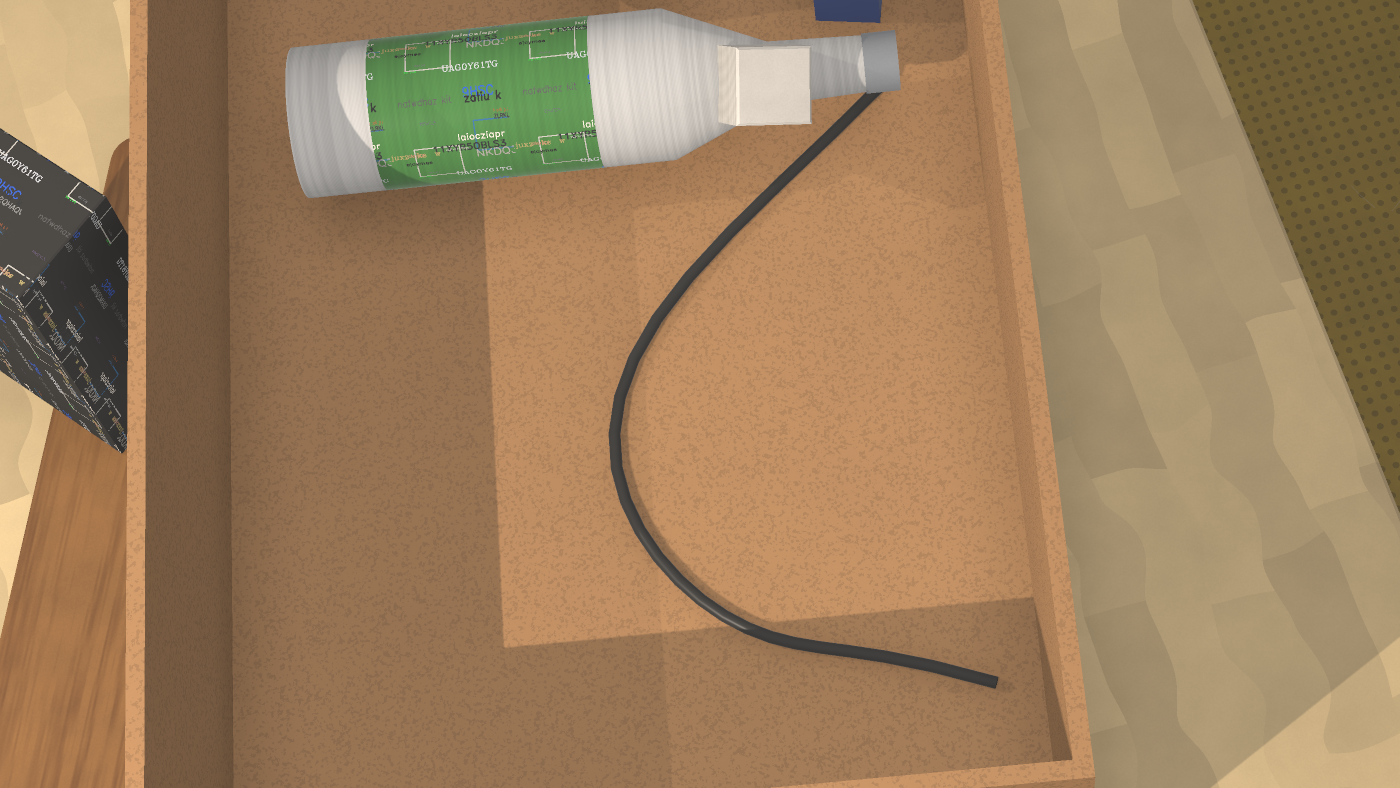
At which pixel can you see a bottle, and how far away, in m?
(530, 98), 1.531 m

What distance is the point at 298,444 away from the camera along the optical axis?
60.83 inches

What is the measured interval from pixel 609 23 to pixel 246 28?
0.718 feet

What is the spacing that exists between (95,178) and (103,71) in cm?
6.4

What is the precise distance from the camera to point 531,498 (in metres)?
1.522

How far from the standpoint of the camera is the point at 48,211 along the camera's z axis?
1.408 m

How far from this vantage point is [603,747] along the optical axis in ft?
4.815

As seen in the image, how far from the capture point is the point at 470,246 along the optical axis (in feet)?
5.187

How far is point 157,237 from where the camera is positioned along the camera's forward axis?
143.1 cm

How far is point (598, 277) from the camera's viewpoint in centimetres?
156.7

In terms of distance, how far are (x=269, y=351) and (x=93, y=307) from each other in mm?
134

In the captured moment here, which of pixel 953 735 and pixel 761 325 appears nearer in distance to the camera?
pixel 953 735

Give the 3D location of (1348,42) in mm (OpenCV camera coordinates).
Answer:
(514, -278, 2479)

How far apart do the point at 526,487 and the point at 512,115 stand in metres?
0.182

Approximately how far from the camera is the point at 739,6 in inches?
63.92

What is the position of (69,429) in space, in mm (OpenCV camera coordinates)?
(-315, 18, 1563)
